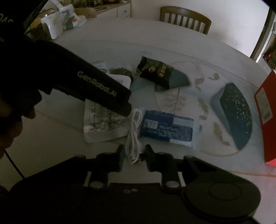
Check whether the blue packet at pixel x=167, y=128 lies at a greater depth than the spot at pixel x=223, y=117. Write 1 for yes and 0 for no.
0

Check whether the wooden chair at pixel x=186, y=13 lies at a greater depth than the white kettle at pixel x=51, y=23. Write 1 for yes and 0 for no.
1

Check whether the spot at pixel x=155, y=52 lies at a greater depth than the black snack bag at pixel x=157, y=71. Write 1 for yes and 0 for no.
1

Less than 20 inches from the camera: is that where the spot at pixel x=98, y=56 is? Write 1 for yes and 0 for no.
1

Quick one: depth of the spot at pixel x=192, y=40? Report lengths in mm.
approx. 382 millimetres

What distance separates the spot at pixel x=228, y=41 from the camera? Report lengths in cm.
approx. 81.9 centimetres

